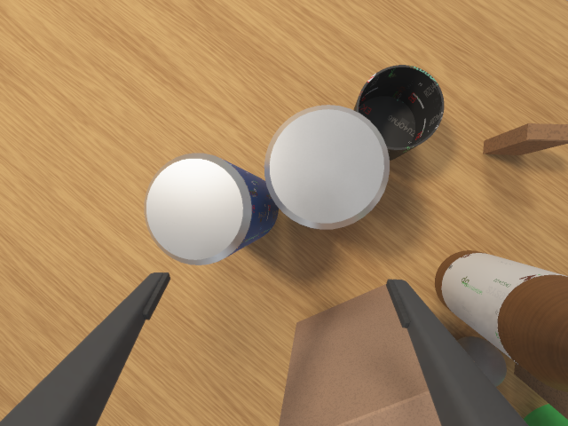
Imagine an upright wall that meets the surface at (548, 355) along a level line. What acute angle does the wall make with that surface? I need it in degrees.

30 degrees

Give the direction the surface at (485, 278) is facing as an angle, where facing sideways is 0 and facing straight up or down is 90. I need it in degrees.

0 degrees

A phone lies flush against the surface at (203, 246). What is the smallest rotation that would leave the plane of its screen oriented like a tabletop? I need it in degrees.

0 degrees

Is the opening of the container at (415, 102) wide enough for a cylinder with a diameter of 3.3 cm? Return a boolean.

True

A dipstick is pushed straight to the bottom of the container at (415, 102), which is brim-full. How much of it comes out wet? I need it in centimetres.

5.3 cm

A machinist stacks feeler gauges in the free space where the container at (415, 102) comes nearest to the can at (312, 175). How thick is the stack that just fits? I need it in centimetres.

0.6 cm

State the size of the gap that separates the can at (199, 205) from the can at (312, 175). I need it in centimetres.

0.9 cm

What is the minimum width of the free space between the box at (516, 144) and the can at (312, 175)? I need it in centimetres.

10.9 cm

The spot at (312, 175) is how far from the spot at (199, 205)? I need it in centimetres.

6.8 cm

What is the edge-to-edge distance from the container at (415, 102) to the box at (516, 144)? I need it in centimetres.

6.1 cm

